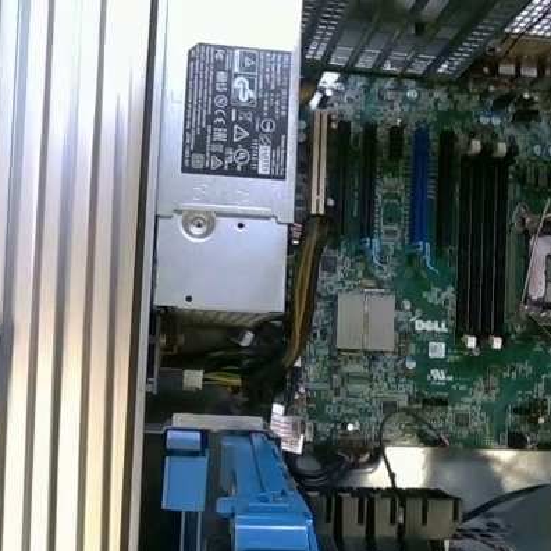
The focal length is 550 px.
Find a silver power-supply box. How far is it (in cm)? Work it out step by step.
Position in the image: (228, 112)
Edges: (160, 153), (295, 157)
Span in pixels = √((295 - 160)² + (157 - 153)²) = 135 px
True span ≈ 6.4 cm
Depth = focal length · true span / span in pixels = 550 · 6.4 / 135 = 26.1 cm
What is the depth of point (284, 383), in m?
0.355
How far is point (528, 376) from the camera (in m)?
0.421
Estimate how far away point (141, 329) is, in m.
0.250
